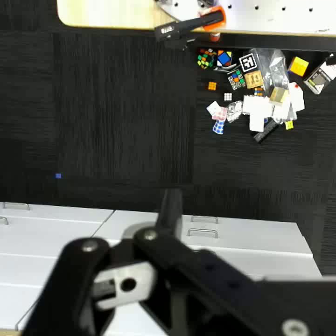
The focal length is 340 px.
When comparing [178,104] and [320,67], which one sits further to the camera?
[178,104]

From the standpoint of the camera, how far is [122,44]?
1.46 m

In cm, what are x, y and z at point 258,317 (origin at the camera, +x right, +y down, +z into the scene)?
(1.9, 3.2, 7.1)

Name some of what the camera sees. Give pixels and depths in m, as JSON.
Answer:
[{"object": "dark floor", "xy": [120, 116], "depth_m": 1.547}]

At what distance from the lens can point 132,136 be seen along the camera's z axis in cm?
156.2

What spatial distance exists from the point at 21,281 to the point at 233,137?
953 millimetres

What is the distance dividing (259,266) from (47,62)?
1.20 m

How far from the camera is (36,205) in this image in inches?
62.62

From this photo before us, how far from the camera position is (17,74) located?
1.57m

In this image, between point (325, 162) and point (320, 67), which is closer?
point (320, 67)

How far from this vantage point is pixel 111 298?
114 mm

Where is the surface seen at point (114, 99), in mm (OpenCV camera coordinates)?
(-228, -299, 1529)

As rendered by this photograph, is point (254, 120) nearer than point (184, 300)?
No

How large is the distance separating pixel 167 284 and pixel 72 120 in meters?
1.57

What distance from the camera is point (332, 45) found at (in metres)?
1.26

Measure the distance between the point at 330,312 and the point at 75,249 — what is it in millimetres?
74

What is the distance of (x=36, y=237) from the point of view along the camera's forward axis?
1.27m

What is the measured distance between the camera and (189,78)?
57.10 inches
